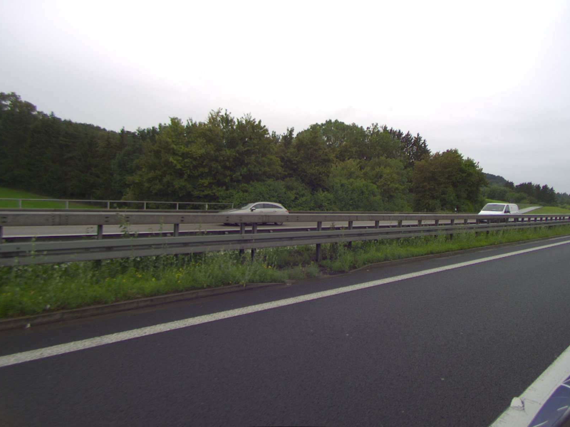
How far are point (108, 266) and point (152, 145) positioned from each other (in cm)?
2370

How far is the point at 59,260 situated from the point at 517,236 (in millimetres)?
18738

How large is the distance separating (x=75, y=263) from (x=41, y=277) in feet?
1.69

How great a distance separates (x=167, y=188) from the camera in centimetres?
2752

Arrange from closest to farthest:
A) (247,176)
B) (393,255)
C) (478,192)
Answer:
(393,255), (247,176), (478,192)

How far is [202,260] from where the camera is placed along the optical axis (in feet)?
22.4

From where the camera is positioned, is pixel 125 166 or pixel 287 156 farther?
pixel 125 166

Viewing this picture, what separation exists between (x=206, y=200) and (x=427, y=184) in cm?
3473

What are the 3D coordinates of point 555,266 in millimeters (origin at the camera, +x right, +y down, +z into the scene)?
(7325, 1382, 9506)

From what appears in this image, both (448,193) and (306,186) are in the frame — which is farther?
(448,193)

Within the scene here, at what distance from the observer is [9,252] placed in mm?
5022

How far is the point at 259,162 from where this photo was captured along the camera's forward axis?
31.4 m

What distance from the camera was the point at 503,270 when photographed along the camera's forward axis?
8.74 meters

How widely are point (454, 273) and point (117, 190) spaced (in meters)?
79.7

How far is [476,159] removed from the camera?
174 ft

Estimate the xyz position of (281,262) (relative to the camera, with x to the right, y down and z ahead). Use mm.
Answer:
(-95, 1191, 8923)

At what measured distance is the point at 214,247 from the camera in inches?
277

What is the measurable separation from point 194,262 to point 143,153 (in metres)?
23.1

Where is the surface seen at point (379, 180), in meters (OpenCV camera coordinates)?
(11.26, -3.75, 41.95)

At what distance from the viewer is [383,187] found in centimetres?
4166

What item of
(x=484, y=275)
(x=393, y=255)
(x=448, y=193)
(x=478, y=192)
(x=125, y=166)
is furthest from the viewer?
(x=125, y=166)

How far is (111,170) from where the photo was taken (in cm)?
8023

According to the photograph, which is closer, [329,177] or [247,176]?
[247,176]
